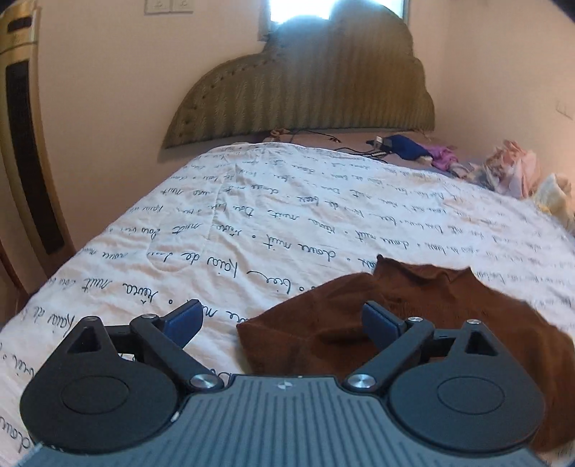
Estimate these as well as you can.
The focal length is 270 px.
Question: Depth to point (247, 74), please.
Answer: 832 mm

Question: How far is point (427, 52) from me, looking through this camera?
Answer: 1440 mm

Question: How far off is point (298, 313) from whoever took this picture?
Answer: 252 mm

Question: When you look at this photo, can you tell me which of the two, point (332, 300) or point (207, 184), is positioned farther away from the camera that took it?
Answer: point (207, 184)

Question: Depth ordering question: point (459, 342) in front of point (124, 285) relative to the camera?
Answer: yes

